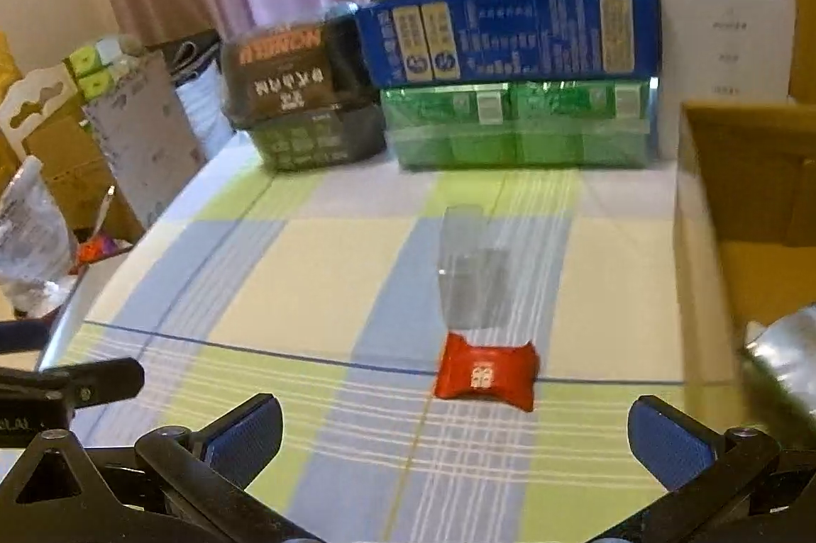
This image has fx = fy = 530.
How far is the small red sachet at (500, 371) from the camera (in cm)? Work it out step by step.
Real size ≈ 6.3 cm
Opposite edges: (440, 363), (535, 377)
Apparent size = √((535 - 440)² + (377 - 363)²) = 96 px
Distance from the camera = focal length × real size / apparent size = 530 × 6.3 / 96 = 34.8 cm
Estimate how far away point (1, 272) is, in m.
0.844
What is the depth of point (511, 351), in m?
0.338
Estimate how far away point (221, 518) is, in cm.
6.1
